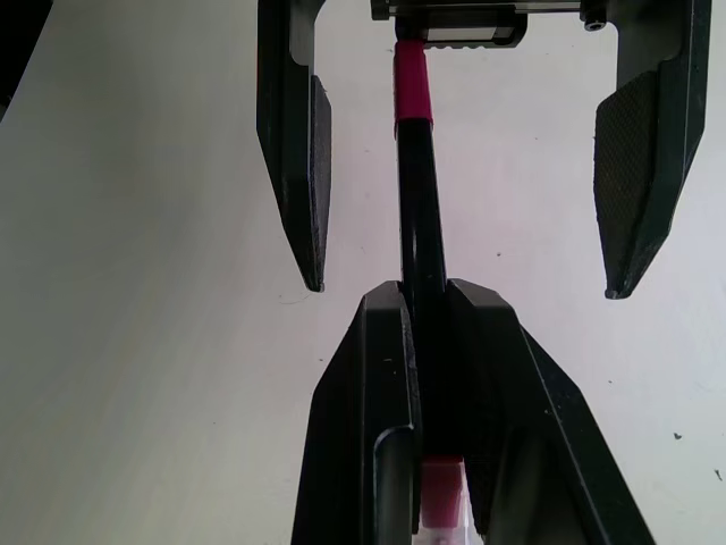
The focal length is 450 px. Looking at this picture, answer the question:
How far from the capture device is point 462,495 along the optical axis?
0.255ft

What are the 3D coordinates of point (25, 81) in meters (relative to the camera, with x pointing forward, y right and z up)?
(0.179, -0.134, 0.077)

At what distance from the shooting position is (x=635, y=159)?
0.093 metres

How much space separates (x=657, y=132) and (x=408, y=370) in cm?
7.1

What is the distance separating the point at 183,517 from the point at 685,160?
6.23 inches

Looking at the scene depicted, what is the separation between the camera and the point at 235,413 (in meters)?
0.147

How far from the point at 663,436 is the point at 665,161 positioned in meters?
0.138

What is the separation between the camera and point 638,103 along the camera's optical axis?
9.3cm

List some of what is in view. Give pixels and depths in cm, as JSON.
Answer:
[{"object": "cap", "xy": [414, 85], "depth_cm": 10.7}, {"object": "marker", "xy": [419, 204], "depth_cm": 9.7}]

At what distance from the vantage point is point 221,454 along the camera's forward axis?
5.55 inches

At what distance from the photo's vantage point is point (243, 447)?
5.63 inches

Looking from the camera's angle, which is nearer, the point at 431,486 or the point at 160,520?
the point at 431,486

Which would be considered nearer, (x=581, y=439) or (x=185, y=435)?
(x=581, y=439)

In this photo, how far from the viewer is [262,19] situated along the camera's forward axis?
0.314 feet

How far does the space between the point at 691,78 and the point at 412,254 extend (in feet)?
0.209

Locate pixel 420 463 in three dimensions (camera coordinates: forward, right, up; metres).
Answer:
(0.060, 0.009, -0.026)

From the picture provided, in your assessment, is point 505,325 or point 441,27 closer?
point 505,325

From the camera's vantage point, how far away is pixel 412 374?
6.5 cm
